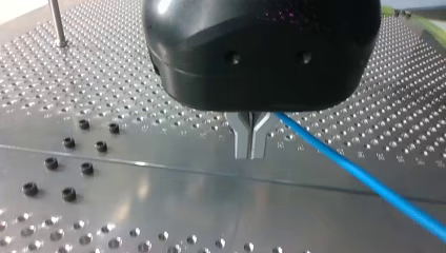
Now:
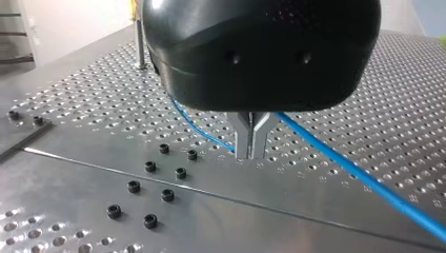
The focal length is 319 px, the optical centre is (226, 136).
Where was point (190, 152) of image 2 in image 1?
[111, 125]
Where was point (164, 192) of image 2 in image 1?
[83, 166]
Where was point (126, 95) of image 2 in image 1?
[45, 74]
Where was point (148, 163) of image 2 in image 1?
[67, 140]
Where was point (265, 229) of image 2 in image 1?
[184, 189]
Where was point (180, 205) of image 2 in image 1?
[100, 176]
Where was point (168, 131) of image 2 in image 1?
[89, 107]
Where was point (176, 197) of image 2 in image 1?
[95, 169]
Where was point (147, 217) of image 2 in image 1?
[65, 191]
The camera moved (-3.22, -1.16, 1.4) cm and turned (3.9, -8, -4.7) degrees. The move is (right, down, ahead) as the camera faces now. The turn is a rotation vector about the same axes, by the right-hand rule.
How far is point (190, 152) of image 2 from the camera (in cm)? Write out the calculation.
Same point in image 1: (111, 125)
Lens distortion: small
Without the rotation = (111, 125) rotated by (-3.9, 8, 4.7) degrees = (160, 140)
Shift in x = 160 - 190 = -30 px
Pixels from centre = 160 - 226 = -66 px
Depth = (focal length · move right - pixels from centre · move ahead) / shift = (319 · (-3.22) - (-66) · 1.4) / (-30) = (-1027.18 - (-92.4)) / (-30) = -934.78 / (-30) = 31.2 cm
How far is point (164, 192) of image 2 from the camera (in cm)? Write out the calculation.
Same point in image 1: (83, 166)
Lens distortion: small
Without the rotation = (83, 166) rotated by (-3.9, 8, 4.7) degrees = (130, 176)
Shift in x = 130 - 164 = -34 px
Pixels from centre = 130 - 226 = -96 px
Depth = (focal length · move right - pixels from centre · move ahead) / shift = (319 · (-3.22) - (-96) · 1.4) / (-34) = (-1027.18 - (-134.4)) / (-34) = -892.78 / (-34) = 26.3 cm
